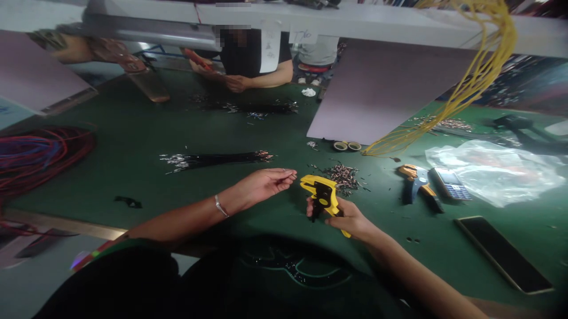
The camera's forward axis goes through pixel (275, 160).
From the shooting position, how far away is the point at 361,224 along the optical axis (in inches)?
9.55

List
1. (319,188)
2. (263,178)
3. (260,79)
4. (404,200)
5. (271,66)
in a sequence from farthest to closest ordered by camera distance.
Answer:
1. (260,79)
2. (404,200)
3. (263,178)
4. (319,188)
5. (271,66)

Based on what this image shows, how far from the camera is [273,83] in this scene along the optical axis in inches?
27.36

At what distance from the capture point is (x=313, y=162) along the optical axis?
0.442m

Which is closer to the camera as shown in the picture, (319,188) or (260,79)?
(319,188)

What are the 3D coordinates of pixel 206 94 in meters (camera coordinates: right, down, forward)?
(-0.315, -0.403, 0.644)

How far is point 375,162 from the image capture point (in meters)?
0.459

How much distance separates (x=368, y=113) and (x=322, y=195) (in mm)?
326

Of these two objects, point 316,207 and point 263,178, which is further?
point 316,207

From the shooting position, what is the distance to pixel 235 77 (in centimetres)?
59.1

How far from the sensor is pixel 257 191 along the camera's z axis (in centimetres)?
27.0

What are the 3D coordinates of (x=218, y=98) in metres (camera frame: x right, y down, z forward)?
(-0.256, -0.374, 0.631)

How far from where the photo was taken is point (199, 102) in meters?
0.609

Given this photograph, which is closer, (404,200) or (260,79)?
(404,200)

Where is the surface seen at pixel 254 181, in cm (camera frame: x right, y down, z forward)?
(-4.1, 5.2, 27.4)

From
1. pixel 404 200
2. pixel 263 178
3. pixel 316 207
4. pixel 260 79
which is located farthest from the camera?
pixel 260 79

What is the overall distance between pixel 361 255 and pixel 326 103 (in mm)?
478

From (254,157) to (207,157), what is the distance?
0.470ft

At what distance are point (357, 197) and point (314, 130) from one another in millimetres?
299

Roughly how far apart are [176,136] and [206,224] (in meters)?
0.419

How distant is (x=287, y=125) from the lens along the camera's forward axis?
548 millimetres

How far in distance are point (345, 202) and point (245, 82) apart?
74.0 centimetres

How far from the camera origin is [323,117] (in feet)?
1.383
